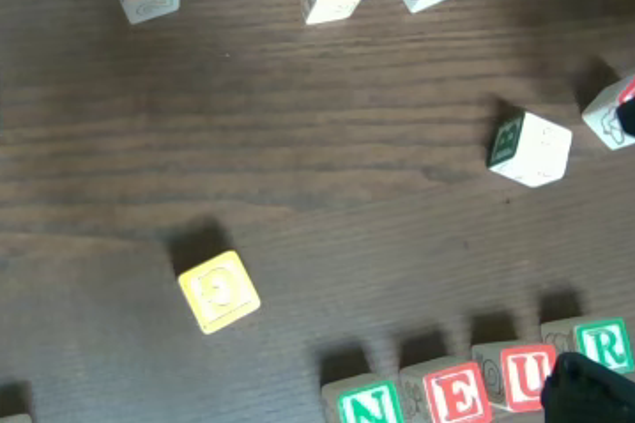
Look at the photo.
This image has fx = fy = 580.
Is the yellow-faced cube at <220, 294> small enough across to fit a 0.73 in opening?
No.
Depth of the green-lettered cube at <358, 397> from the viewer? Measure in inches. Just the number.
10.7
